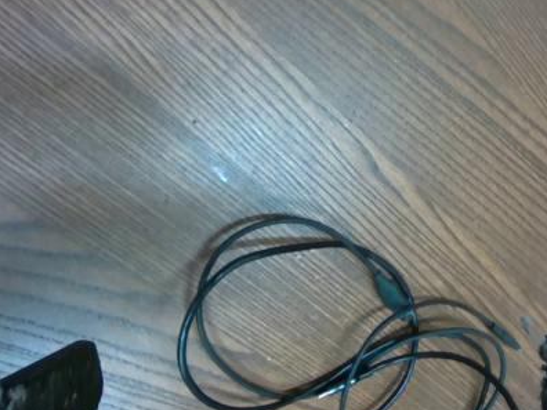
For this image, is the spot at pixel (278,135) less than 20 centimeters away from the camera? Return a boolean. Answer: False
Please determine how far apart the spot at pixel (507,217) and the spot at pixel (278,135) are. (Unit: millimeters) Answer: About 205 millimeters.
